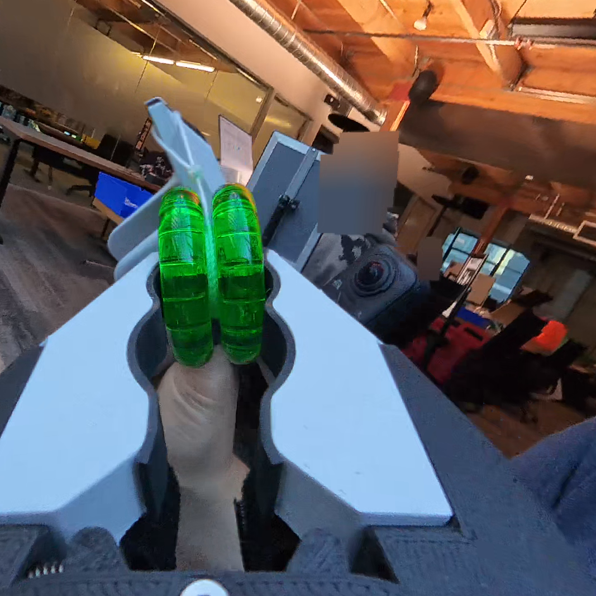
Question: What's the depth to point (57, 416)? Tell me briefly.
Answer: The camera is separated from point (57, 416) by 0.072 m.

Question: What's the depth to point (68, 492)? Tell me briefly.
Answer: The camera is separated from point (68, 492) by 0.061 m.

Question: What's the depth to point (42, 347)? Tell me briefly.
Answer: The camera is separated from point (42, 347) by 0.086 m.

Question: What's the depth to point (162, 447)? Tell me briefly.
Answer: The camera is separated from point (162, 447) by 0.077 m.

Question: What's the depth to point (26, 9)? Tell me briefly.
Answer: The camera is separated from point (26, 9) by 3.803 m.

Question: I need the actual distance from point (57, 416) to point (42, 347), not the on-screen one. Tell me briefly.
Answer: A straight line from point (57, 416) to point (42, 347) would be 0.021 m long.

